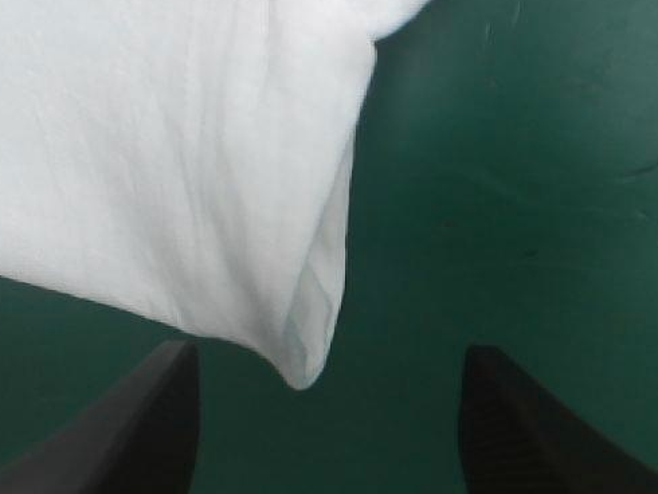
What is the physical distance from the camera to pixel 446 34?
0.143 meters

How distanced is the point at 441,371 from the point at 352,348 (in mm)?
24

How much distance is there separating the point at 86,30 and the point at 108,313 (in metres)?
0.079

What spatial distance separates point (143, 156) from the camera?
165 mm

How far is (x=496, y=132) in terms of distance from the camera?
0.487ft

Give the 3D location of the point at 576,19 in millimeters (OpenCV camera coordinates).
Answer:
(51, -47, 136)

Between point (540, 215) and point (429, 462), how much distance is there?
0.248ft

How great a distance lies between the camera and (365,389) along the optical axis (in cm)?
18.0

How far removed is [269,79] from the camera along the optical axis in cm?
14.5

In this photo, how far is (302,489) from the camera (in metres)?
0.197

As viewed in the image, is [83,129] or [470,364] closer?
[470,364]

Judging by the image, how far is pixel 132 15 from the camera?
0.152 meters

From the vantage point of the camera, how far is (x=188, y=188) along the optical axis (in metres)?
0.164

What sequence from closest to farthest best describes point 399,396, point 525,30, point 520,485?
point 520,485 → point 525,30 → point 399,396

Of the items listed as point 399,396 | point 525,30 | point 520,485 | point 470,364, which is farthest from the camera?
point 399,396

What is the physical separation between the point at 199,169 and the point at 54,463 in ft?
0.301

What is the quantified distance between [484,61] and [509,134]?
0.017 m

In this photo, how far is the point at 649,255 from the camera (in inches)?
5.93

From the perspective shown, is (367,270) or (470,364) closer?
(470,364)

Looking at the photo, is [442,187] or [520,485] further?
[442,187]

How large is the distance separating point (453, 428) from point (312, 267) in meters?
0.058

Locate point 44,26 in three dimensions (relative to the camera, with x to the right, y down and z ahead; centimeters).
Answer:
(-6.9, -5.4, 16.0)

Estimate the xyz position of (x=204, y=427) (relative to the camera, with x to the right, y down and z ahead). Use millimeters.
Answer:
(-37, 53, 198)
